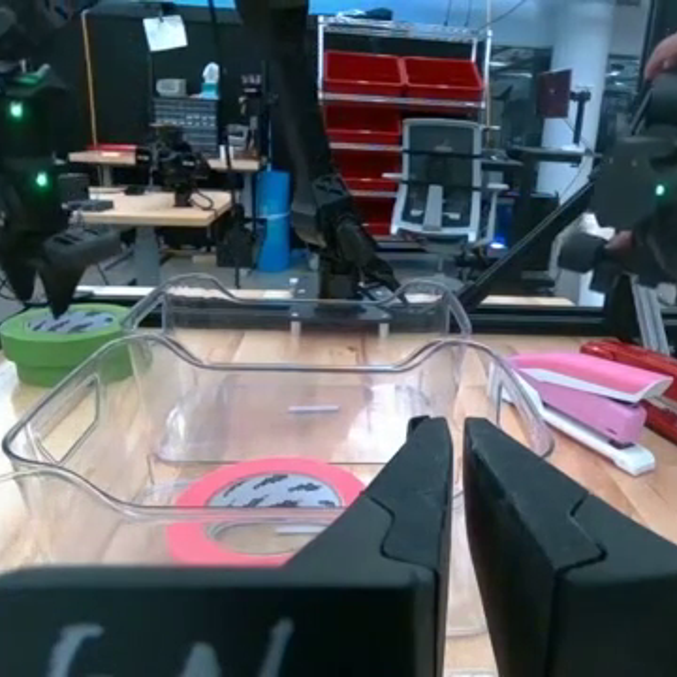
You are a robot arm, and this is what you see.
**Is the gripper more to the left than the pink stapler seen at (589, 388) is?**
yes

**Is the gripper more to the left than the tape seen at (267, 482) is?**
no

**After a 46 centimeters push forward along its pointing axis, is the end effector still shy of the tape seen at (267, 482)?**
no

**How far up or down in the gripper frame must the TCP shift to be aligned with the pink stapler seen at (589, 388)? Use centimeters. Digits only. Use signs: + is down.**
14.7

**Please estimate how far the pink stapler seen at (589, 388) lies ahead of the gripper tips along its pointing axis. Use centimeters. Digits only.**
35.8

